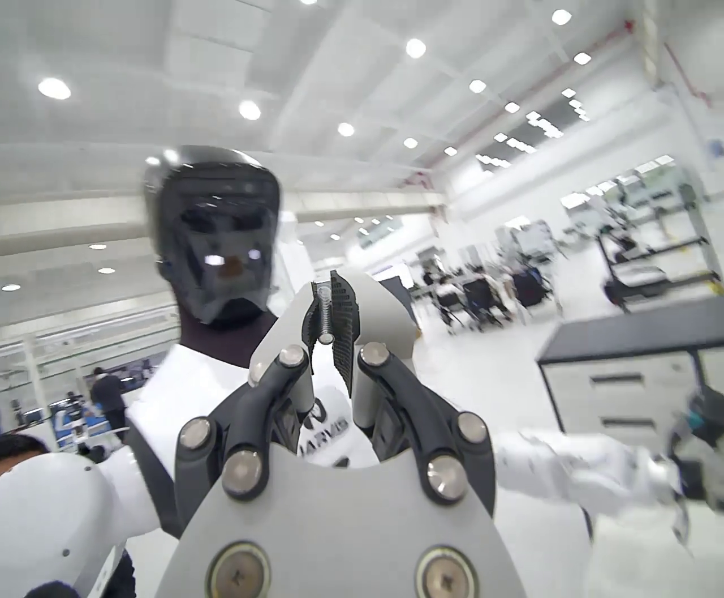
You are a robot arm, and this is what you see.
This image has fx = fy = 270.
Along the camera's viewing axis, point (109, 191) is 3.60 m out.
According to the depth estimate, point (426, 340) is 5.02 m from the camera.
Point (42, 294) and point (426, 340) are 6.68 m apart.
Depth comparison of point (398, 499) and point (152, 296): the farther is point (152, 296).
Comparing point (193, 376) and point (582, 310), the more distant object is point (582, 310).
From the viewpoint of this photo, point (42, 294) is 4.32 m away.
